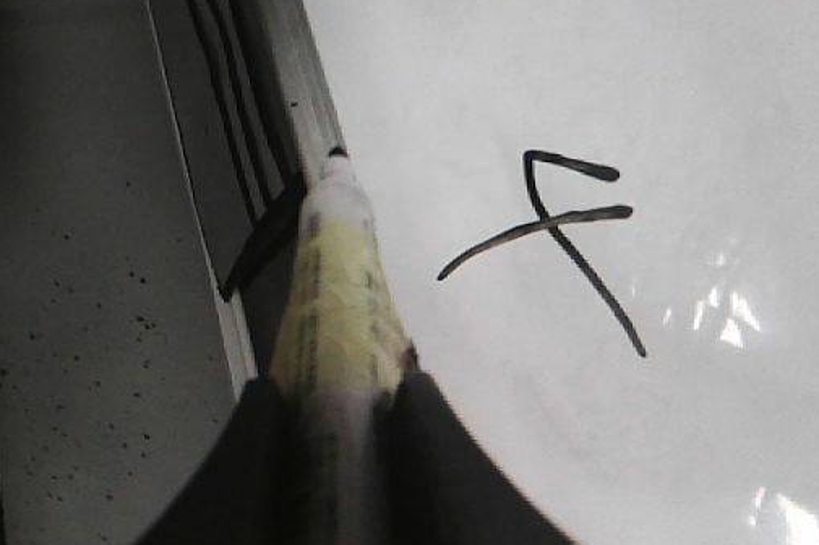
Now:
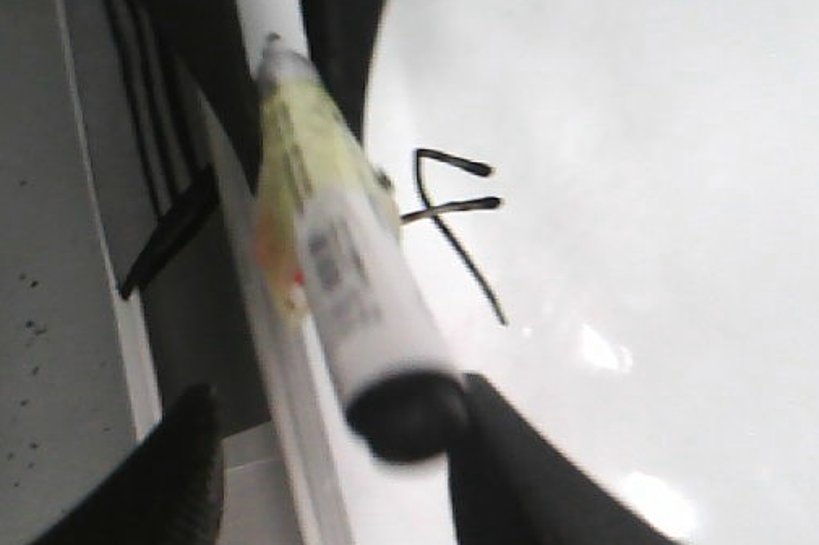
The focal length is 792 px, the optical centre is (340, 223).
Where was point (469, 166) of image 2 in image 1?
[591, 169]
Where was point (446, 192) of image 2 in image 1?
[565, 200]
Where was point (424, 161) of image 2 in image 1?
[536, 164]
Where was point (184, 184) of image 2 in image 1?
[277, 188]
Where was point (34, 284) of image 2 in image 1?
[143, 281]
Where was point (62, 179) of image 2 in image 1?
[164, 175]
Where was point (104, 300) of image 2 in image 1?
[208, 298]
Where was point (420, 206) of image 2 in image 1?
[535, 217]
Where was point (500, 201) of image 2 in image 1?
[630, 210]
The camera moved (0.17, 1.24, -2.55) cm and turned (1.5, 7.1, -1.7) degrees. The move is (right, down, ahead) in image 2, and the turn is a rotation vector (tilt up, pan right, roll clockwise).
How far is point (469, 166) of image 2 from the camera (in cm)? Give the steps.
Match in image 1: (591, 169)
Lens distortion: small
Without the rotation = (591, 169) rotated by (-1.5, -7.1, 1.7) degrees = (487, 197)
Disparity in y = 197 − 166 = 31 px
Pixels from centre = 197 − 223 = -26 px
Depth = (focal length × move down − pixels from centre × move ahead) / disparity = (792 × 1.24 − (-26) × (-2.55)) / 31 = (982.08 − 66.3) / 31 = 915.78 / 31 = 29.5 cm
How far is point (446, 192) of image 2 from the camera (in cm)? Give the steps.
Match in image 1: (565, 200)
Lens distortion: small
Without the rotation = (565, 200) rotated by (-1.5, -7.1, 1.7) degrees = (462, 226)
Disparity in y = 226 − 192 = 34 px
Pixels from centre = 226 − 223 = 3 px
Depth = (focal length × move down − pixels from centre × move ahead) / disparity = (792 × 1.24 − 3 × (-2.55)) / 34 = (982.08 − (-7.65)) / 34 = 989.73 / 34 = 29.1 cm
